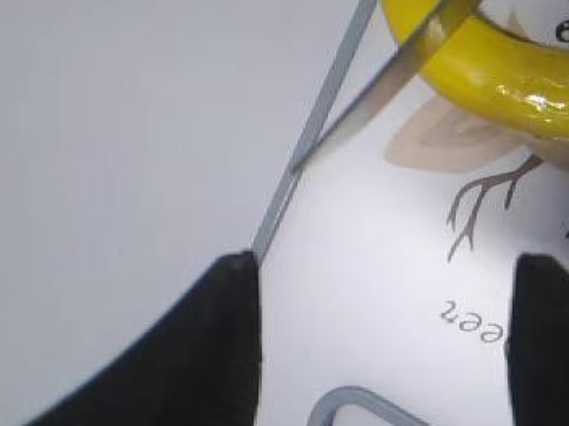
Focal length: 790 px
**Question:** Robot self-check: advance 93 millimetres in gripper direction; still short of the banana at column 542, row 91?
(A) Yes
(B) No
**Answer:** (A) Yes

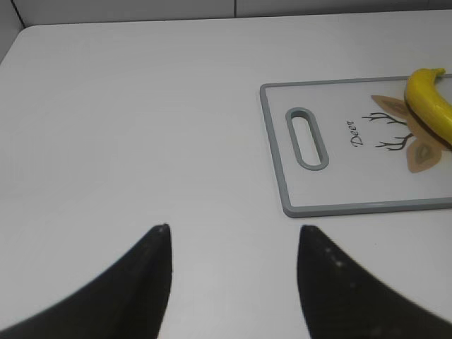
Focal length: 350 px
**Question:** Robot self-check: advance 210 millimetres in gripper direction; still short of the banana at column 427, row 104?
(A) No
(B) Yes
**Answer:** (B) Yes

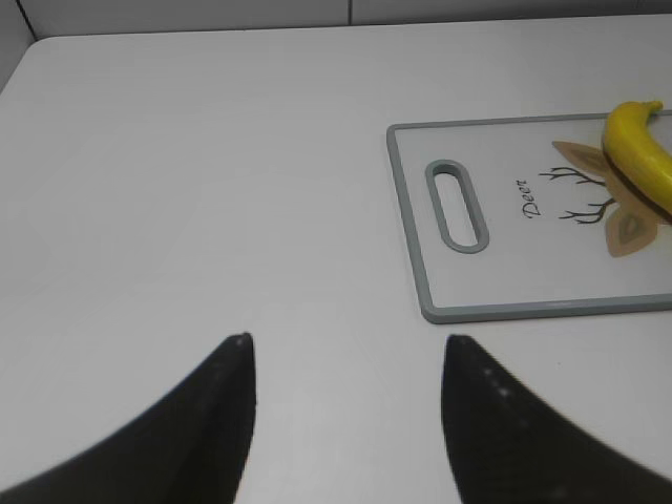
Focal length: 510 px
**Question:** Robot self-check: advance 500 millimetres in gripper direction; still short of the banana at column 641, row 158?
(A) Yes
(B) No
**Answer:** (B) No

